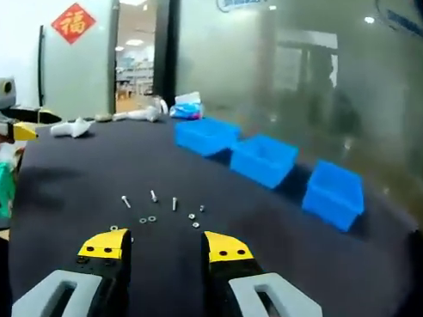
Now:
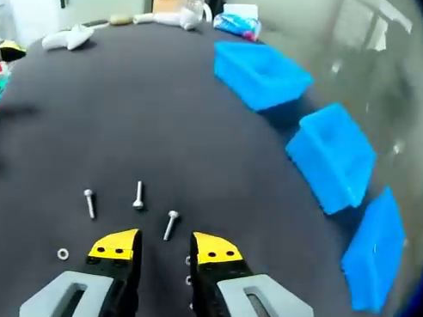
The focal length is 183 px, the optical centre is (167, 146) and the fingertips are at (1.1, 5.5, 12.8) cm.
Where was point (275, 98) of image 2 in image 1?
[218, 145]
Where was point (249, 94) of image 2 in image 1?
[201, 148]
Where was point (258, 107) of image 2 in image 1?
[209, 153]
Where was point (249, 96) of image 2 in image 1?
[202, 149]
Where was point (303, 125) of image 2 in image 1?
[235, 149]
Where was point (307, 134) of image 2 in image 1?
[241, 153]
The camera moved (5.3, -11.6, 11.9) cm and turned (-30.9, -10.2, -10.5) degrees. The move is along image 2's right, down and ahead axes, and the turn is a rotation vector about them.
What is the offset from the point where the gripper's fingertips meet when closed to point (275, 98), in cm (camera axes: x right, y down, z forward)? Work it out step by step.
Match in image 1: (218, 145)
Lens distortion: too large to triangulate
Depth by eye ≈ 22.6 cm
Right of the camera ≈ 15.7 cm
Down from the camera ≈ -7.1 cm
Offset = (right, down, depth) - fingertips = (15.7, -7.1, 22.6) - (1.1, 5.5, 12.8) = (14.6, -12.6, 9.8) cm
Between the fingers? no
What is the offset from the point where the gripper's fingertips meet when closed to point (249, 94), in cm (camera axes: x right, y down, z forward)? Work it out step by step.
Match in image 1: (201, 148)
Lens distortion: too large to triangulate
Depth by eye ≈ 23.2 cm
Right of the camera ≈ 11.6 cm
Down from the camera ≈ -7.5 cm
Offset = (right, down, depth) - fingertips = (11.6, -7.5, 23.2) - (1.1, 5.5, 12.8) = (10.5, -13.0, 10.4) cm
Between the fingers? no
